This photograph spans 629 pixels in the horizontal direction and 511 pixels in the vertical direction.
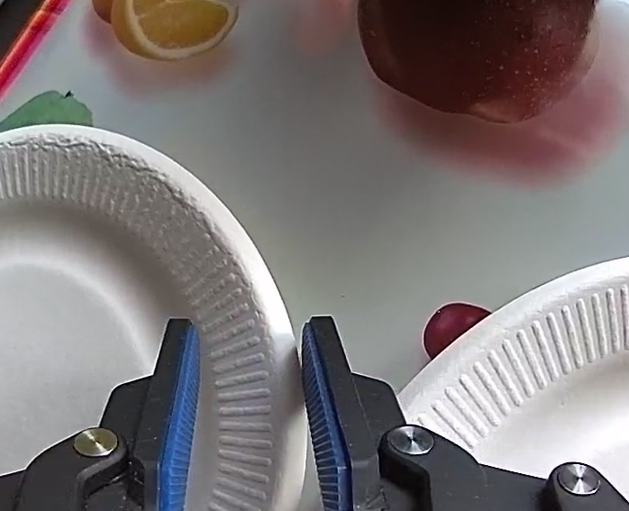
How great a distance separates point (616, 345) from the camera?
11.5 centimetres

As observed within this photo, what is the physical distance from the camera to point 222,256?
137 mm

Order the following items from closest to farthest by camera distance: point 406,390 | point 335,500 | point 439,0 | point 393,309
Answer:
point 335,500 < point 406,390 < point 393,309 < point 439,0

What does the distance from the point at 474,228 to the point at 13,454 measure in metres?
0.15

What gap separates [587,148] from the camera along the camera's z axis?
14.6 cm

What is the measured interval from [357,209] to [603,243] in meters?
0.07

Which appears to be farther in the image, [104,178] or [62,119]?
[62,119]

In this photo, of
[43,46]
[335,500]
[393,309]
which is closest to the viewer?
[335,500]

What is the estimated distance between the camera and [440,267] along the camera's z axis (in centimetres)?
14.5

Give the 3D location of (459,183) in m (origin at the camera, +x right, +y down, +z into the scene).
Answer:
(0.041, -0.019, 0.150)

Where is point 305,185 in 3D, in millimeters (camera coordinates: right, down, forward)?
(-2, -20, 158)

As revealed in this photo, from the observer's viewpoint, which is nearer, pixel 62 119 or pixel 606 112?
pixel 606 112

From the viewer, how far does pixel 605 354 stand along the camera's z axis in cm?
11.5

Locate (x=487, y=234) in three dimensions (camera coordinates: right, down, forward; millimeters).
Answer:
(47, -5, 145)

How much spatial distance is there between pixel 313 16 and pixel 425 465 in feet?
0.49

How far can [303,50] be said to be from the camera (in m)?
0.17

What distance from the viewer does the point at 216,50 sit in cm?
17.7

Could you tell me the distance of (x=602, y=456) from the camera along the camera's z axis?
0.392 feet

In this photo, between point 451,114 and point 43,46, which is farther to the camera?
point 43,46

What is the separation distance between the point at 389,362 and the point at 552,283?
0.05m

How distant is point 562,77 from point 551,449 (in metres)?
0.11

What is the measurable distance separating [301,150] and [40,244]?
0.283 feet

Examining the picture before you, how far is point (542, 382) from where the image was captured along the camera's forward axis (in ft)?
0.38
